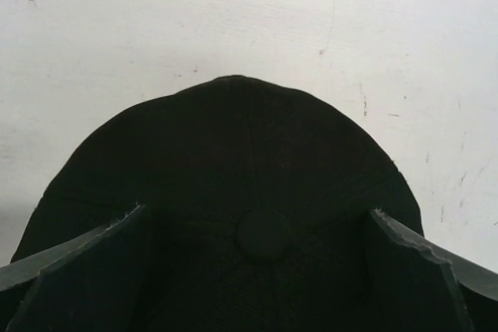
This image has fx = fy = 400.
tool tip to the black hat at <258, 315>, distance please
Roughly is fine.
Looks like 3 centimeters.

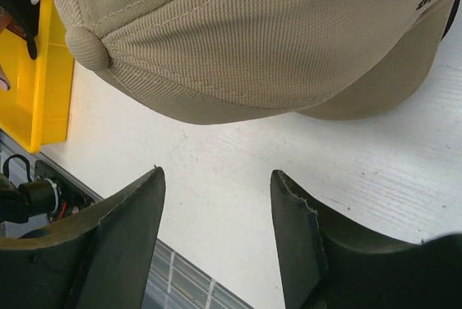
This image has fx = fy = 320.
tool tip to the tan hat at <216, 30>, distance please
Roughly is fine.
Looks like 7 centimeters.

